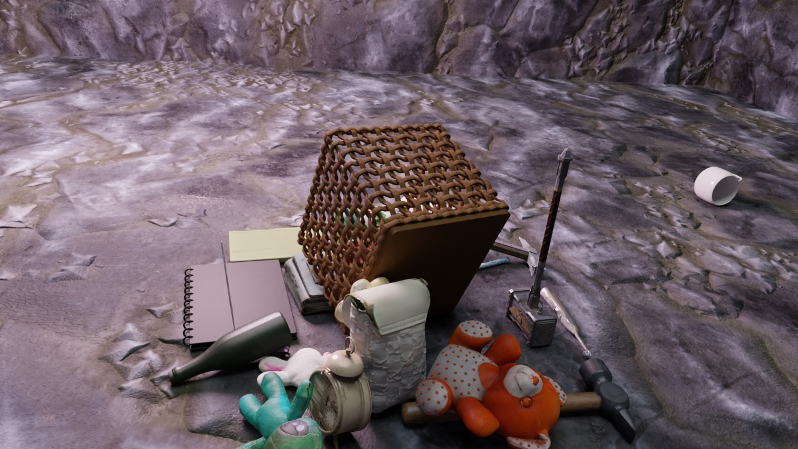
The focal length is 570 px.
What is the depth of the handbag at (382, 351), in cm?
78.3
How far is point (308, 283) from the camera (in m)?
0.99
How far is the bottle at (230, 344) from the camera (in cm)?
82.3
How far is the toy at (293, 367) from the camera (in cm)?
81.3
